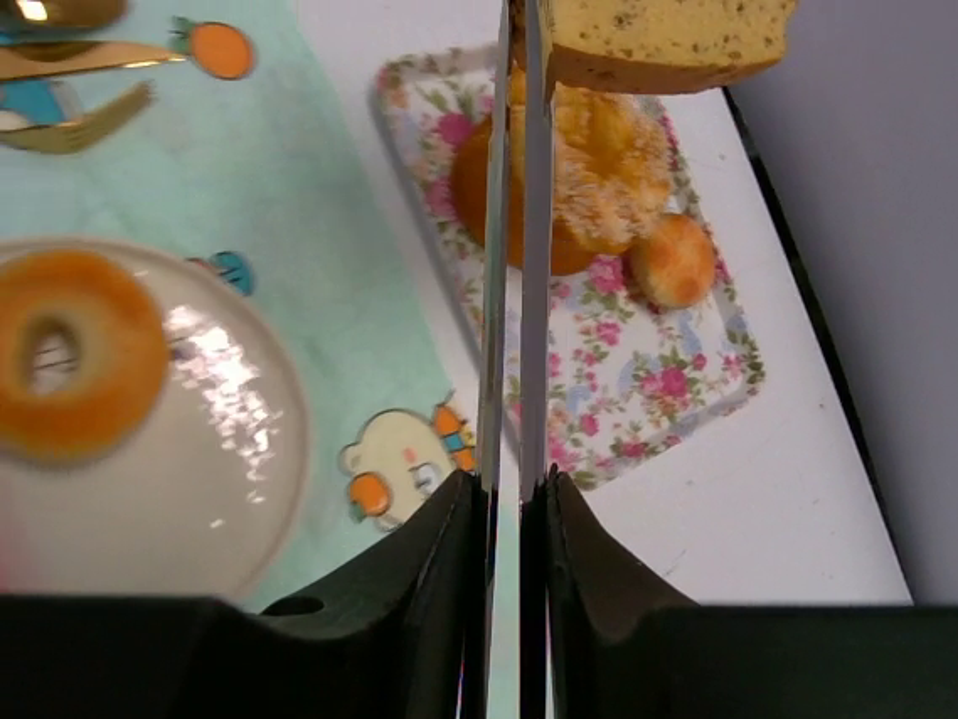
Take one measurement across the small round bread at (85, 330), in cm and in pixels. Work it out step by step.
True span: about 9.5 cm
Edge pixels: (85, 251), (85, 460)
Span in pixels = 460 - 251 = 209 px
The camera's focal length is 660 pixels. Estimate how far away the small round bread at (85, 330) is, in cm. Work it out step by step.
Depth = focal length * true span / span in pixels = 660 * 9.5 / 209 = 30.0 cm
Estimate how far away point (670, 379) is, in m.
0.483
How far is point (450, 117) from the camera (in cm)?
42.6
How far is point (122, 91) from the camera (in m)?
0.342
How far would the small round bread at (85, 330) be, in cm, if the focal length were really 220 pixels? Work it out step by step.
Depth = focal length * true span / span in pixels = 220 * 9.5 / 209 = 10.0 cm
